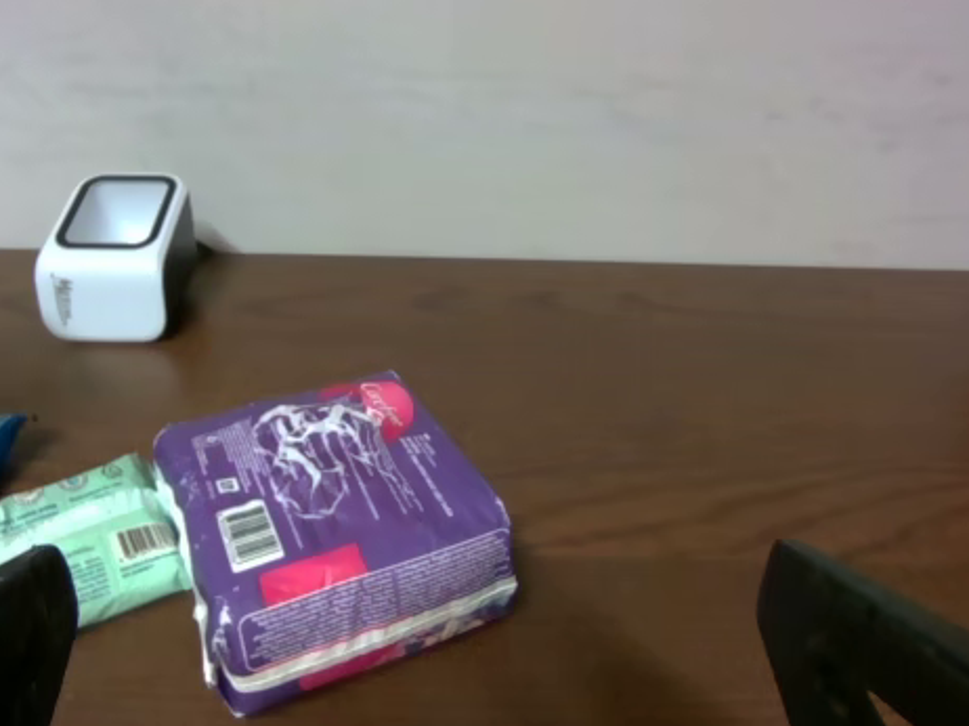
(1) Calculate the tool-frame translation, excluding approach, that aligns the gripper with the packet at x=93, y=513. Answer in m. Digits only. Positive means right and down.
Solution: (-0.135, 0.109)
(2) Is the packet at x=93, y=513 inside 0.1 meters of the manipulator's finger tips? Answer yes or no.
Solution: no
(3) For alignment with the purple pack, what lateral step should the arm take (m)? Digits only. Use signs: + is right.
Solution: -0.024
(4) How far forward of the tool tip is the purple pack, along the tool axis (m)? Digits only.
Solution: 0.131
